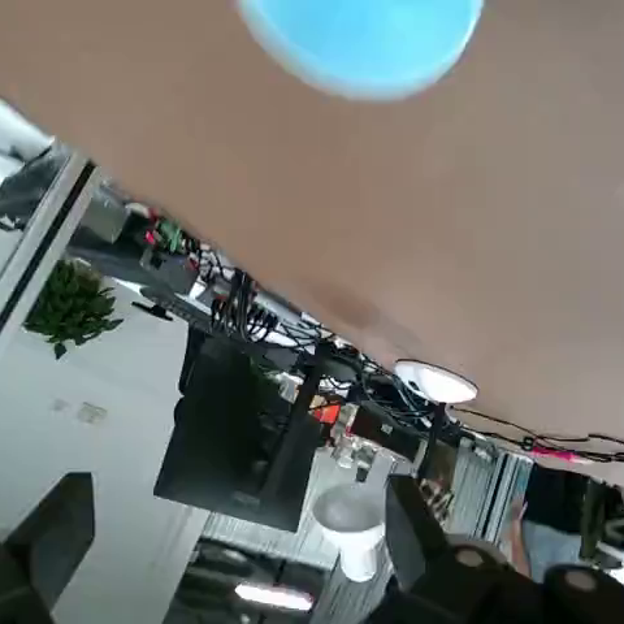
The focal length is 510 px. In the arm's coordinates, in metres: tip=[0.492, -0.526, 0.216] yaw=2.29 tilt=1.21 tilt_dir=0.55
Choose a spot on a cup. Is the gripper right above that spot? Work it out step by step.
Cup: at (363, 38)
Going straight down, the gripper lands at: (444, 13)
Error right in the image ≈ -0.029 m
Error up in the image ≈ -0.015 m
Image right, in the arm's axes = (cos(yaw), sin(yaw)) = (cos(2.29), sin(2.29)) = (-0.659, 0.752)
Image up, in the arm's axes = (-sin(yaw), cos(yaw)) = (-0.752, -0.659)
Move = error right * image right + error up * image up = -0.029 * (-0.659, 0.752) + (-0.015) * (-0.752, -0.659) = (0.030, -0.012) m
Goal = tip + move = (0.492, -0.526) + (0.030, -0.012) = (0.522, -0.538) m
Length of the move = sqrt(0.030^2 + (-0.012)^2) = 0.032 m
Lined up (within 0.02 m)? 0.032 >= 0.02, so no
